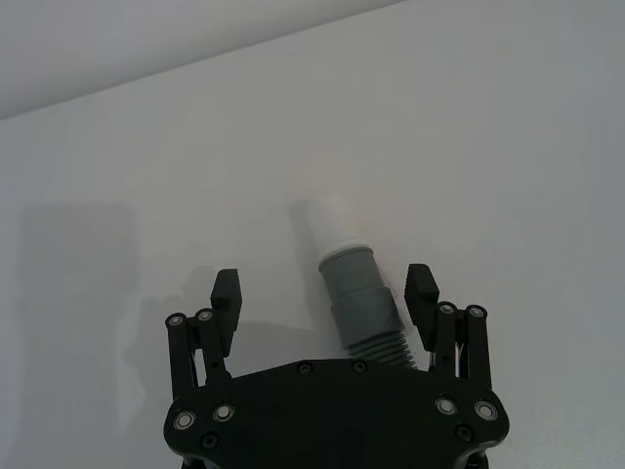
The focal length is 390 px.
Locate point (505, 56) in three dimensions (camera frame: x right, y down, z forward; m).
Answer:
(0.127, -0.118, 0.249)

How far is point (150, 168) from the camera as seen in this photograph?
0.195 m

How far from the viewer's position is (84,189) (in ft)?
0.618

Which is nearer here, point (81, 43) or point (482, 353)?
point (482, 353)

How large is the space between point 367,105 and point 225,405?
18.3 centimetres

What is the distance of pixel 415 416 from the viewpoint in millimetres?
100

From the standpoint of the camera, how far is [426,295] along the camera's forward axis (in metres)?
0.154

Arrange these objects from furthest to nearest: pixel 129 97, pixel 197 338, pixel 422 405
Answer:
1. pixel 129 97
2. pixel 197 338
3. pixel 422 405

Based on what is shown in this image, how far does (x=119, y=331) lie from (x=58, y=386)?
0.103 feet

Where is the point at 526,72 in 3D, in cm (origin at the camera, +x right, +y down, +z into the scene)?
(13.9, -10.6, 24.6)

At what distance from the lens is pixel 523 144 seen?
22.6 cm

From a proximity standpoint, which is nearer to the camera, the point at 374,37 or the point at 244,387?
the point at 244,387

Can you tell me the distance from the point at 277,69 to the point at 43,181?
0.138 meters

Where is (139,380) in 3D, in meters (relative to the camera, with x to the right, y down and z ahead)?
(-0.074, 0.062, 0.164)

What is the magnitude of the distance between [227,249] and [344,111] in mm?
105

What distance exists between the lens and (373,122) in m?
0.222

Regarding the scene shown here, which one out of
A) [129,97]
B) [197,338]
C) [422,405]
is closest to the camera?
[422,405]

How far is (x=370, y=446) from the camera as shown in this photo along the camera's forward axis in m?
0.094

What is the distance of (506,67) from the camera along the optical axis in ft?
0.806

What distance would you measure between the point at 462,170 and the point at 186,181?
0.494ft

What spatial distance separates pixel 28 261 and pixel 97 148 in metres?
0.064

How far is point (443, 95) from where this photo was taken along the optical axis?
234 mm

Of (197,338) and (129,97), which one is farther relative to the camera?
(129,97)
